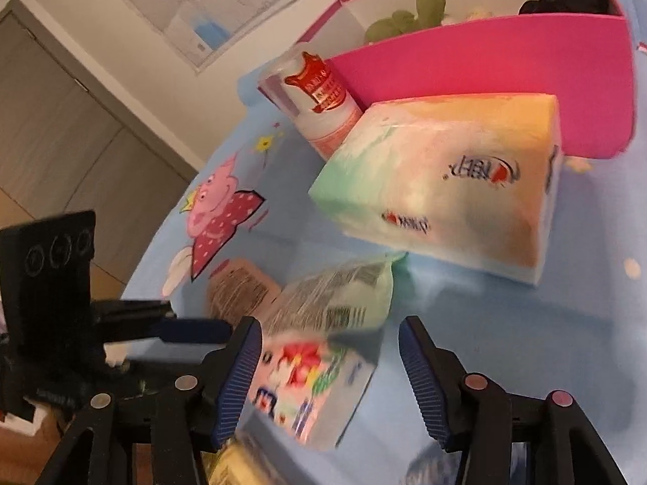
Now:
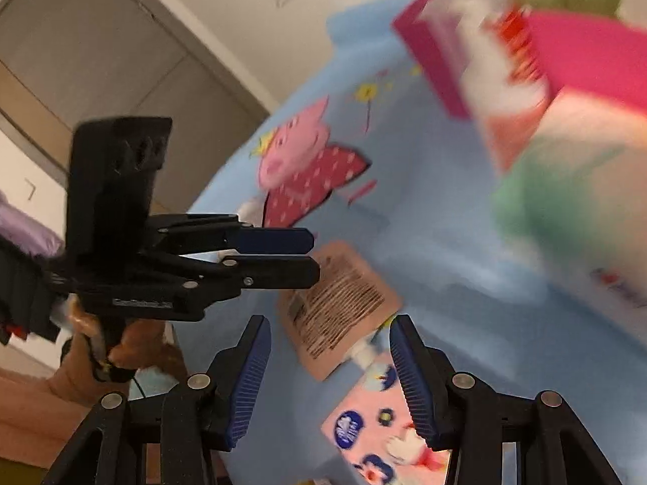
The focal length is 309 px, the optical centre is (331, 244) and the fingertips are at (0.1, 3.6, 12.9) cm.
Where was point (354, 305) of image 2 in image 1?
[250, 298]
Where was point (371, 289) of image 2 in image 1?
[260, 284]
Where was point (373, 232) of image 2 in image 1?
[266, 248]
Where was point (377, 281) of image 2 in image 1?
[265, 279]
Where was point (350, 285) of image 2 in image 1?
[246, 285]
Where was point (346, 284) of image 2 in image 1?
[243, 285]
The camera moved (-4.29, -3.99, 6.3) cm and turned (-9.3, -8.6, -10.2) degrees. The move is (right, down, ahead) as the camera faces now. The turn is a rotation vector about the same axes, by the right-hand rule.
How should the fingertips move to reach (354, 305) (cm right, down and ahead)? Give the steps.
In image 1: (250, 298)
Lens distortion: small
Corrected for the turn = (250, 298) rotated by (9.3, 8.6, 10.2) degrees = (295, 236)
Disparity in y = 236 − 305 = -69 px
Pixels from centre = 236 − 244 = -8 px
Depth = (focal length × move down − pixels from centre × move ahead) ÷ disparity = (309 × (-3.99) − (-8) × 6.3) ÷ (-69) = (-1232.91 − (-50.4)) ÷ (-69) = -1182.51 ÷ (-69) = 17.1 cm
Right of the camera = (x − centre x) × depth ÷ focal length = (354 − 331) × 17.1 ÷ 309 = 1.3 cm
Down from the camera = (y − centre y) × depth ÷ focal length = (305 − 244) × 17.1 ÷ 309 = 3.4 cm
Offset = (right, down, depth) − fingertips = (1.3, 3.4, 17.1) − (0.1, 3.6, 12.9) = (1.2, -0.2, 4.2) cm
If I closed now, would that point be between the fingertips? no
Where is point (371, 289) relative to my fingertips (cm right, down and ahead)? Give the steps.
In image 1: (260, 284)
Lens distortion: small
Corrected for the turn = (260, 284) rotated by (9.3, 8.6, 10.2) degrees = (306, 225)
Disparity in x = 306 − 371 = -65 px
Pixels from centre = 306 − 331 = -25 px
Depth = (focal length × move right − pixels from centre × move ahead) ÷ disparity = (309 × (-4.29) − (-25) × 6.3) ÷ (-65) = (-1325.61 − (-157.5)) ÷ (-65) = -1168.11 ÷ (-65) = 18.0 cm
Right of the camera = (x − centre x) × depth ÷ focal length = (371 − 331) × 18.0 ÷ 309 = 2.3 cm
Down from the camera = (y − centre y) × depth ÷ focal length = (289 − 244) × 18.0 ÷ 309 = 2.6 cm
Offset = (right, down, depth) − fingertips = (2.3, 2.6, 18.0) − (0.1, 3.6, 12.9) = (2.2, -1.0, 5.1) cm
If I closed now, would that point be between the fingertips? no
